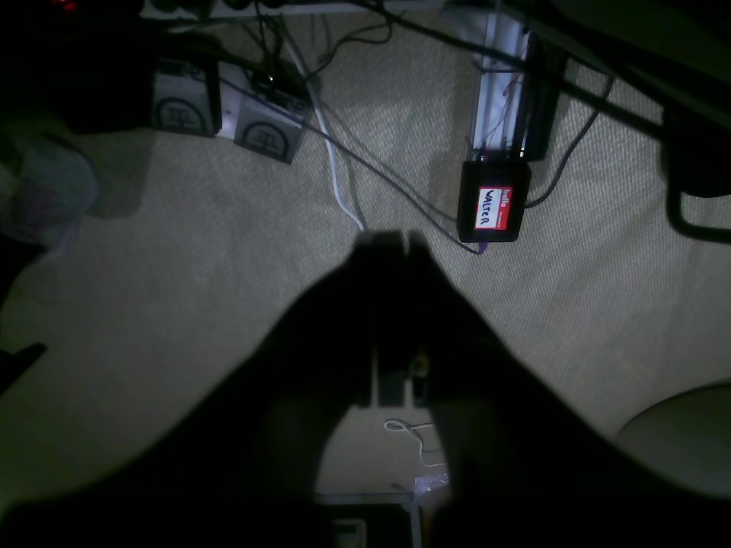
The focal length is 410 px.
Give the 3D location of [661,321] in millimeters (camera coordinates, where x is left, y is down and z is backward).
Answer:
(-267, 43, -356)

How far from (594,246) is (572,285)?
1.55 inches

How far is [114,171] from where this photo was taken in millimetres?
312

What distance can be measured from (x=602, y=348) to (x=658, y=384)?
8.4 cm

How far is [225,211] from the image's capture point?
32.5 centimetres

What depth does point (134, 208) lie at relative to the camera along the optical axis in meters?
0.33

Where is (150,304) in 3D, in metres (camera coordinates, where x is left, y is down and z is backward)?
(0.193, 0.028, -0.383)

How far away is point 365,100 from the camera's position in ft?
0.90

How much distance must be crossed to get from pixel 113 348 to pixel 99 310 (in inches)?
1.81

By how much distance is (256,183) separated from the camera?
1.018 ft

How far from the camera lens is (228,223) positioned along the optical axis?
330 mm

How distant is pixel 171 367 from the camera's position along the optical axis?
0.42 metres

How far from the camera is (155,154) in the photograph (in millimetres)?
303

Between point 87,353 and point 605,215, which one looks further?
point 87,353

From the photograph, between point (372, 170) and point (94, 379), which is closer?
point (372, 170)

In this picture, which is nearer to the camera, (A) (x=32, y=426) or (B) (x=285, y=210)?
(B) (x=285, y=210)

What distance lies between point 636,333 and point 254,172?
1.181ft

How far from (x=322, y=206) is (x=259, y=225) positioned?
5.4 centimetres

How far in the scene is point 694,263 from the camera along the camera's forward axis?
0.32m

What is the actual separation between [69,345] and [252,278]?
216mm

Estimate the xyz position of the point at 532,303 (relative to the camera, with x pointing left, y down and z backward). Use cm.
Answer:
(-14.8, 2.6, -35.9)
